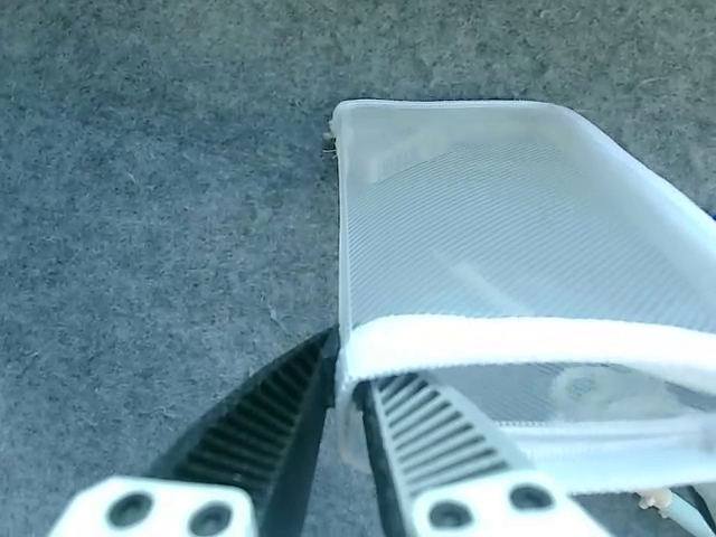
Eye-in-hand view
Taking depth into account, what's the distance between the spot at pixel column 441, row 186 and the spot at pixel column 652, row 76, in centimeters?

14.0 cm

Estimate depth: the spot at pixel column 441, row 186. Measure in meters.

0.261 m

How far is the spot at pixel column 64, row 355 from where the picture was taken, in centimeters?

28.7 cm

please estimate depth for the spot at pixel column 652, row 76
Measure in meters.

0.284 m

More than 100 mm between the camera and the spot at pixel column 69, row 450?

yes

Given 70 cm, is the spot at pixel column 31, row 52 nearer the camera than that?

yes

